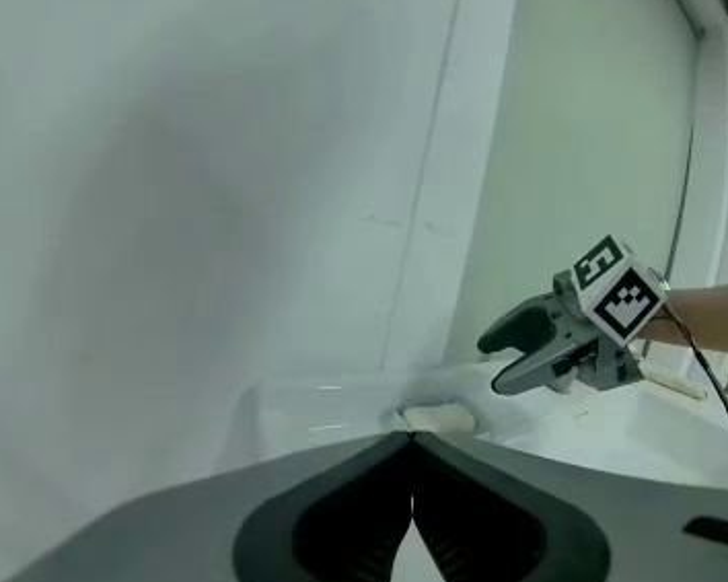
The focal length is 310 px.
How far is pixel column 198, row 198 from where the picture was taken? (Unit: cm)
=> 28.9 centimeters.
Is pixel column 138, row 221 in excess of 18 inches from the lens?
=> No.
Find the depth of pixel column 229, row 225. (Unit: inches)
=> 12.0 inches.
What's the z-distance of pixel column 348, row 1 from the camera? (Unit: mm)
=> 273 millimeters.
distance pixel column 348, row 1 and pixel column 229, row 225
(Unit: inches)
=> 11.2 inches.
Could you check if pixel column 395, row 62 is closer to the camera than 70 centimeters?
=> Yes.
